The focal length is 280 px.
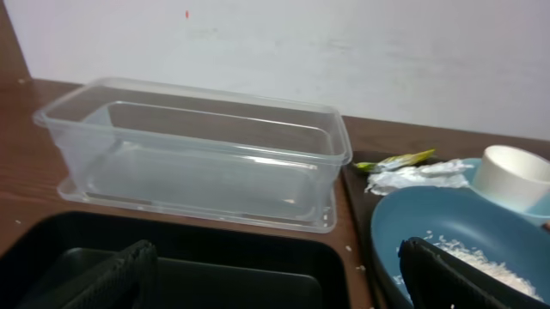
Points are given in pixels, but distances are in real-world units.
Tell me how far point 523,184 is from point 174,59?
59.7cm

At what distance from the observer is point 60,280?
0.240 meters

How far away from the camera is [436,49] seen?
54.0 centimetres

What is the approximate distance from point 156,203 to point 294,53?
1.276 feet

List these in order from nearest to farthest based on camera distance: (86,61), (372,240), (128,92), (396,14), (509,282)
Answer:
1. (372,240)
2. (509,282)
3. (128,92)
4. (396,14)
5. (86,61)

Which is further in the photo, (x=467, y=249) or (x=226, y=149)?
(x=467, y=249)

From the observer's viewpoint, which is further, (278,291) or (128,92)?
(128,92)

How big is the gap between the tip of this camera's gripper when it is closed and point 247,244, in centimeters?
17.5

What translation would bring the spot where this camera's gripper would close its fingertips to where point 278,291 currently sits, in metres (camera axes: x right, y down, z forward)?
(0.002, 0.091, 0.160)

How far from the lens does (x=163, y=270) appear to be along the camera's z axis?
0.259 meters

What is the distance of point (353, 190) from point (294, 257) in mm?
165

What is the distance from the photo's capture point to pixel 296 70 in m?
0.574

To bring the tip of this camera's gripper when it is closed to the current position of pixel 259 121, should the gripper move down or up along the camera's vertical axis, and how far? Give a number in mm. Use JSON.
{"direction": "up", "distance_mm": 81}

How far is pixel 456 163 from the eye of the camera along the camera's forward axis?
35.8 cm

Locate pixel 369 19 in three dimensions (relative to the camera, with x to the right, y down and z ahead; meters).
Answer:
(0.172, -0.254, 0.518)

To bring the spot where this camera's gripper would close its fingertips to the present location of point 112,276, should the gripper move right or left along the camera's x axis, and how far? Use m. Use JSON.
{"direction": "left", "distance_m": 0.043}

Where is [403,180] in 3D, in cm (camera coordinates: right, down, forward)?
(17.0, 3.4, 37.4)

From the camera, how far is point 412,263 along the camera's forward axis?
0.083 m

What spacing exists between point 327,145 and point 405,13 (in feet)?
1.097

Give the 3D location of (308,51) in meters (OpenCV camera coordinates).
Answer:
(0.063, -0.205, 0.552)

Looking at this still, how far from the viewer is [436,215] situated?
0.334 m

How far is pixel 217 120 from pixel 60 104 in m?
0.179

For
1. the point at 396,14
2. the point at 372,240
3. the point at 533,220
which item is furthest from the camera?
the point at 396,14

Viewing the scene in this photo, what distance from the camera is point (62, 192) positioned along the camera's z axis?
12.80 inches

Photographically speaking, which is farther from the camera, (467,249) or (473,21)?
(473,21)

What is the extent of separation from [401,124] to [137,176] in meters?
0.540

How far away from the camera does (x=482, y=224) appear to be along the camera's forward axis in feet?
1.043
